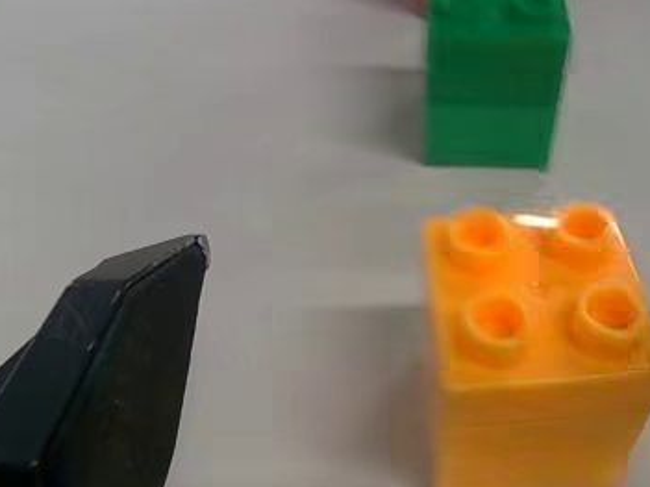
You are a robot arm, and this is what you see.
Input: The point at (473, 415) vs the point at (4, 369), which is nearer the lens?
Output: The point at (4, 369).
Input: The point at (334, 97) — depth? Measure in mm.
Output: 192 mm.
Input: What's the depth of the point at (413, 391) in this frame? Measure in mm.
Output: 133 mm.
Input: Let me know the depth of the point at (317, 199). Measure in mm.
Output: 168 mm.
